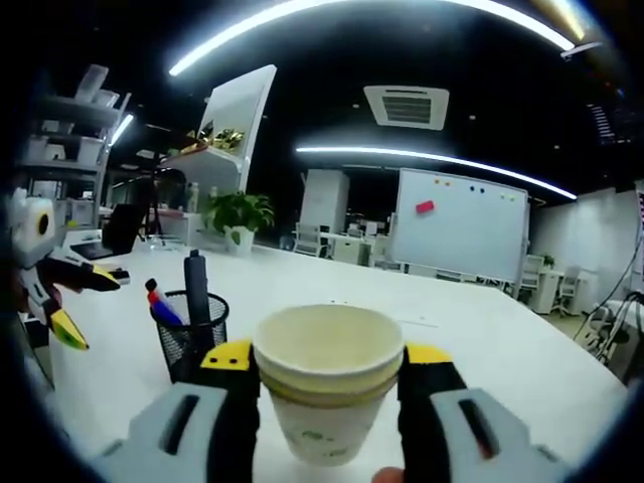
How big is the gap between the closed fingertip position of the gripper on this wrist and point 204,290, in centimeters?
13.2

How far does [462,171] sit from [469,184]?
3.65 meters

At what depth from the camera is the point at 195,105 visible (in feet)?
8.27

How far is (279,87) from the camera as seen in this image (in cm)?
225.3

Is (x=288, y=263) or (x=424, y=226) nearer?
(x=288, y=263)

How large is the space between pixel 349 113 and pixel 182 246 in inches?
115.07

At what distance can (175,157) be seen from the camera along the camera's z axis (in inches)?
41.27

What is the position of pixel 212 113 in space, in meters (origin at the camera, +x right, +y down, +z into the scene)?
(-0.998, -1.090, 1.347)

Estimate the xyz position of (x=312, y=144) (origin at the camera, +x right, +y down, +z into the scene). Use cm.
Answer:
(-38.7, -205.4, 413.3)

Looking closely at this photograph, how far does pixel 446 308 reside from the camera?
551 millimetres

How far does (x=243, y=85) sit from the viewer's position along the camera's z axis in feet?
4.05

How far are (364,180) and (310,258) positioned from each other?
17.123 ft

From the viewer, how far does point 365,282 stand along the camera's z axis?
2.585ft

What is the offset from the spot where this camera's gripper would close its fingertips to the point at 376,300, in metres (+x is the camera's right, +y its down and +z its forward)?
(0.121, 0.113, 0.460)

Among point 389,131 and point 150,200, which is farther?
point 389,131

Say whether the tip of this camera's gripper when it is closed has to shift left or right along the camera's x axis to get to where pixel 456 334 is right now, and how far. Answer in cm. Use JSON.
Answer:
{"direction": "right", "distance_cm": 26.5}

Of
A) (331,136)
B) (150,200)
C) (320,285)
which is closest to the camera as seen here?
(320,285)

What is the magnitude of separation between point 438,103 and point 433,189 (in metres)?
1.51

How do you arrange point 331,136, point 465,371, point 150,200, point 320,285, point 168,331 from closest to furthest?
point 168,331, point 465,371, point 320,285, point 150,200, point 331,136

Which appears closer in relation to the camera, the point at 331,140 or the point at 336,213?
the point at 331,140

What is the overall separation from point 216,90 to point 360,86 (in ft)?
5.49

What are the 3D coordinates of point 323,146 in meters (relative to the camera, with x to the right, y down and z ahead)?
(-0.151, -1.963, 4.055)

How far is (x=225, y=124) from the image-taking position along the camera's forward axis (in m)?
1.27

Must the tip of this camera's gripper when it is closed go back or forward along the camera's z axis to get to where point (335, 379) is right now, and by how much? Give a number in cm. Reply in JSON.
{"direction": "back", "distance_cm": 6.8}

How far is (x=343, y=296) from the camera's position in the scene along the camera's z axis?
1.950 ft

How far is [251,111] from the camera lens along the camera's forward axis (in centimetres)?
118.1

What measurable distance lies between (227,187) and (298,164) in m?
4.61
